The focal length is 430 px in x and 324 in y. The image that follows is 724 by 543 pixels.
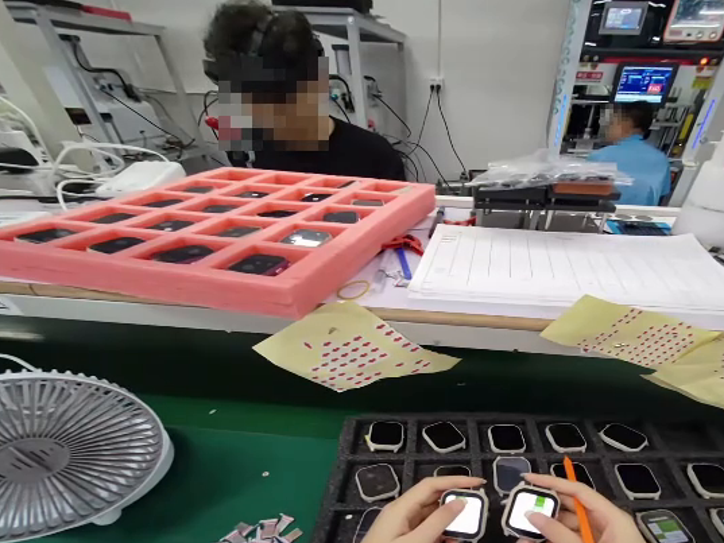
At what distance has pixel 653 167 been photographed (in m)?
1.975

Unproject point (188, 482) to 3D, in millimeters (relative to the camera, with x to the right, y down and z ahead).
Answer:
(-188, 297, 449)

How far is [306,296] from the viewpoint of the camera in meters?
0.347

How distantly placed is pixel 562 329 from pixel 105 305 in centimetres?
39.6

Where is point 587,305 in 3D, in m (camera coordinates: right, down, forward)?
(0.161, 0.029, 0.288)

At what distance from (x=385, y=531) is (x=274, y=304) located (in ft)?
0.765

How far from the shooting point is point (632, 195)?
1825 mm

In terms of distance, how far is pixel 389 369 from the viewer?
1.308ft

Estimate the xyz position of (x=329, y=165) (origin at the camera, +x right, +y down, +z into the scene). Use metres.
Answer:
(-0.065, -0.328, 1.215)

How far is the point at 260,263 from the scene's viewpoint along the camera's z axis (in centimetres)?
38.4

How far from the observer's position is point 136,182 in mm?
690

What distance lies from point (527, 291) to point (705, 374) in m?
0.181

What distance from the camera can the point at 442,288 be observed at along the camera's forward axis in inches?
14.40

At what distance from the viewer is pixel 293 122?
1.120m

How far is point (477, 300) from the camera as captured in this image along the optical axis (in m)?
0.348
